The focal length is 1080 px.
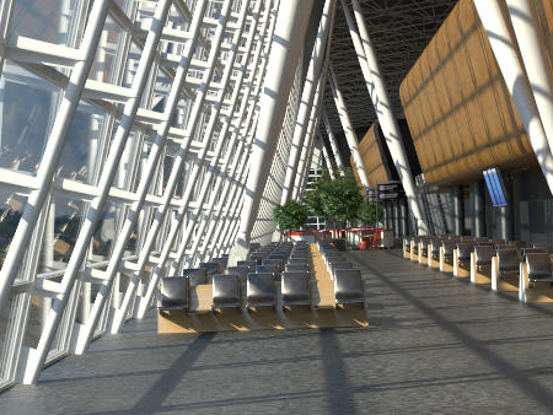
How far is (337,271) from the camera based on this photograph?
55.5 ft

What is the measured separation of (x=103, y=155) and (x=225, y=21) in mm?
3758

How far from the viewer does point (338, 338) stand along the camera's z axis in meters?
15.1

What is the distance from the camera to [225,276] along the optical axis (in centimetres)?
1696

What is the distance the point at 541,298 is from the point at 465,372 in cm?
894

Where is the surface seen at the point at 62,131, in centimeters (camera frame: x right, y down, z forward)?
(-178, -63, 893)

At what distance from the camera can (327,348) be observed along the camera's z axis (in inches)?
551

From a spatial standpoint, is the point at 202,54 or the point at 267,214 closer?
the point at 202,54

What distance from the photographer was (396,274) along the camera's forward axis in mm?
31334

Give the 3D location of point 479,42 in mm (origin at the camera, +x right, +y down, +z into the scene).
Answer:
(5643, -4599, 31033)

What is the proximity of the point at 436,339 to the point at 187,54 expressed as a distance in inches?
197

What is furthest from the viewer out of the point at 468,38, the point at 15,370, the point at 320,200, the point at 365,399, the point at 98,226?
the point at 320,200

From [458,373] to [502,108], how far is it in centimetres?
2040

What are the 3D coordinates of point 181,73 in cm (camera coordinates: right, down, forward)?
(-126, -177, 1432)

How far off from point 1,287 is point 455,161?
34378mm

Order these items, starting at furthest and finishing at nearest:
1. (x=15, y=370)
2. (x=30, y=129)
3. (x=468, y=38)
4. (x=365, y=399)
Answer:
(x=468, y=38)
(x=15, y=370)
(x=30, y=129)
(x=365, y=399)

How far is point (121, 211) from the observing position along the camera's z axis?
1678 cm

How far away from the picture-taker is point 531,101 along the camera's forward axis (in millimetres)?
25849

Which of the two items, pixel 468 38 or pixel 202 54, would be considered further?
pixel 468 38

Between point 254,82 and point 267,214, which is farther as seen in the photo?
point 267,214

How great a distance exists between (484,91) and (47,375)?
22.5 meters

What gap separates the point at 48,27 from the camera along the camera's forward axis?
10.5m

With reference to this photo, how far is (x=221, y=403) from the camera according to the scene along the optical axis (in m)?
9.95
